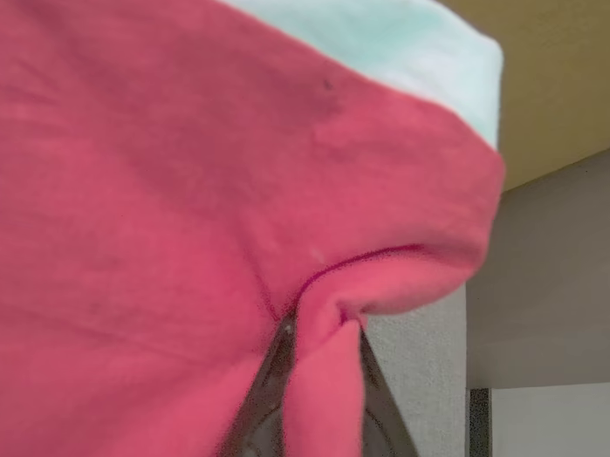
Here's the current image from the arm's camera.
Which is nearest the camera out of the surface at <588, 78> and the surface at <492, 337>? The surface at <588, 78>.
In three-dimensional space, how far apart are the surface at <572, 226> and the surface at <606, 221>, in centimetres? ~3.2 cm.
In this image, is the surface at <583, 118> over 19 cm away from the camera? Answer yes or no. Yes.
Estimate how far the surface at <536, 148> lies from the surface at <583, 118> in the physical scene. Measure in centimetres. ~5.3 cm.
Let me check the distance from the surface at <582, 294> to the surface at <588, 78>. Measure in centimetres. ~21.0 cm.
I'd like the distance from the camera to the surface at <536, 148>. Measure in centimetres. ~46.3 cm.
